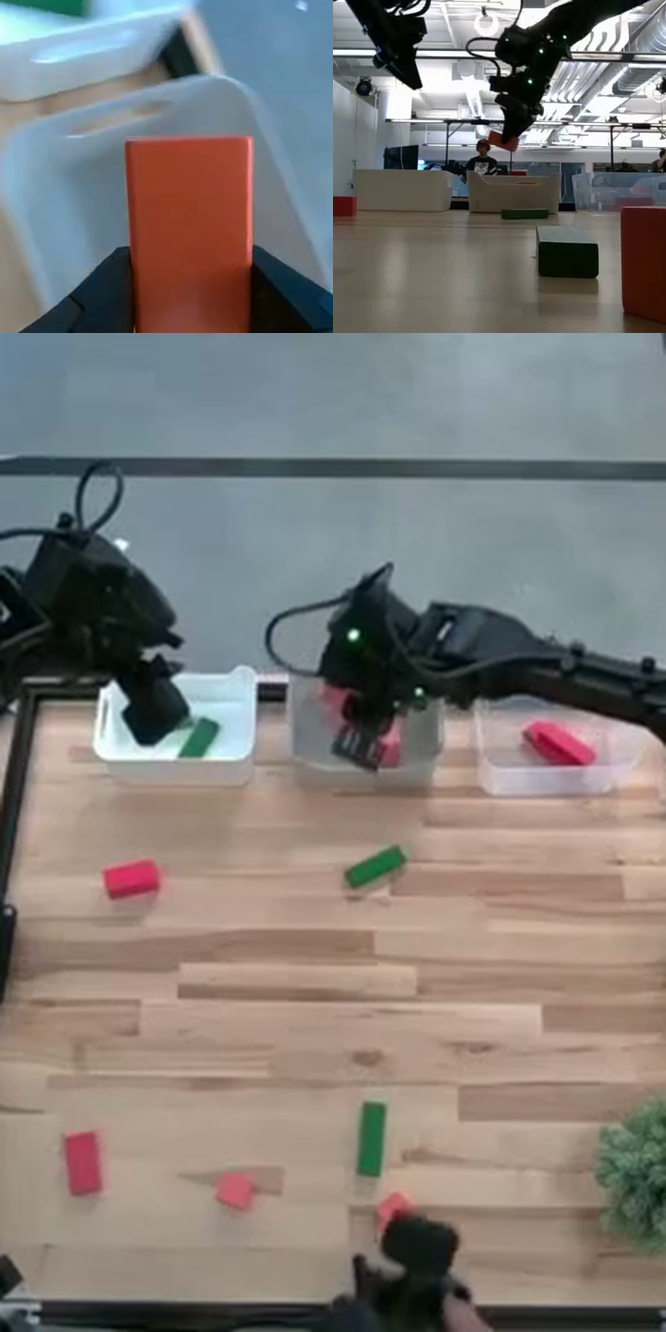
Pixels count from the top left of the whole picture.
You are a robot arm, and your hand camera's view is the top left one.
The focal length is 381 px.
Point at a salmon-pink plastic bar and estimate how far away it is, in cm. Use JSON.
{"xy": [190, 250], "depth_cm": 8.8}
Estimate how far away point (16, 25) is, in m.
0.268
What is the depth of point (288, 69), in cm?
118.0
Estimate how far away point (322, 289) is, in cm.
7.6
